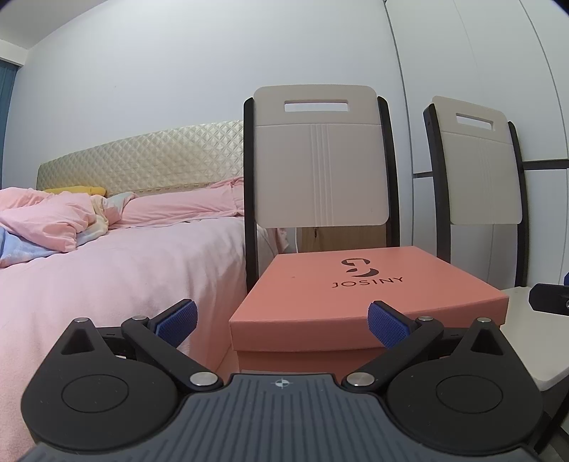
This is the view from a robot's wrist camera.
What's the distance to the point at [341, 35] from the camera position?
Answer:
1.29 metres
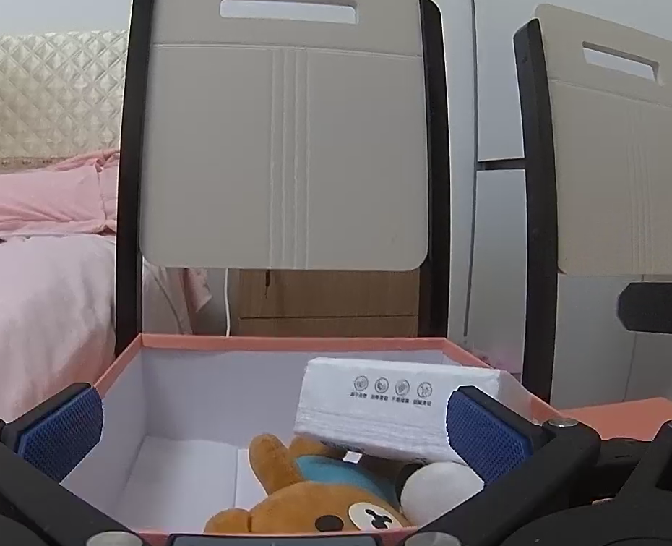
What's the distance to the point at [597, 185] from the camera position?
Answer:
0.60 metres
